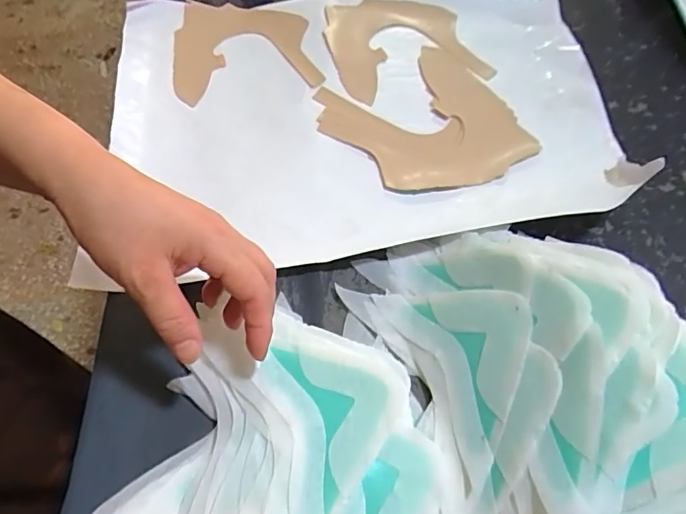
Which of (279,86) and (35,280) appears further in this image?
(35,280)

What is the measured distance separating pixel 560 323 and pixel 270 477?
202mm

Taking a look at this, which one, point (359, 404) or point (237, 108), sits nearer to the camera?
point (359, 404)

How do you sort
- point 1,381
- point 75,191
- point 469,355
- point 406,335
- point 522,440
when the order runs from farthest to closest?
point 1,381 > point 406,335 > point 469,355 > point 522,440 > point 75,191

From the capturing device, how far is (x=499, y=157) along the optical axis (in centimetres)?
44.5

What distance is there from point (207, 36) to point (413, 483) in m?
0.52

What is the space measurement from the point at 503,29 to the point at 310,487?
49.1cm

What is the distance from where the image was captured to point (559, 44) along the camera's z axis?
1.706ft

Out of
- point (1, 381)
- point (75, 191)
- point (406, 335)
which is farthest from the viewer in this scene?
point (1, 381)

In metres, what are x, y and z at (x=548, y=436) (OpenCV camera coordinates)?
(0.119, 0.105, 0.291)

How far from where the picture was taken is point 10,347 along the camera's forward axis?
506 millimetres

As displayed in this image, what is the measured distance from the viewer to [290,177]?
477mm

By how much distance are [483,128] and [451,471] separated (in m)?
0.32

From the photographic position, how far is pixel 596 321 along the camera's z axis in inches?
11.44

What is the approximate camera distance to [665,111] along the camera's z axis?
18.74 inches

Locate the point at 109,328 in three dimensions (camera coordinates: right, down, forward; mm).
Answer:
(-184, 57, 395)

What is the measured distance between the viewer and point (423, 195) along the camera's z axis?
446mm

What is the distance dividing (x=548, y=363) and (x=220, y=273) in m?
0.20

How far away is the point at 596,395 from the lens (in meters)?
0.28

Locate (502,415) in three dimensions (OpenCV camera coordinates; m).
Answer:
(0.100, 0.100, 0.313)

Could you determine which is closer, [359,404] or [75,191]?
[75,191]

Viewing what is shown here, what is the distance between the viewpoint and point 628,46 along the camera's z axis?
0.51 metres

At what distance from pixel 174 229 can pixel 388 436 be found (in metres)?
0.18
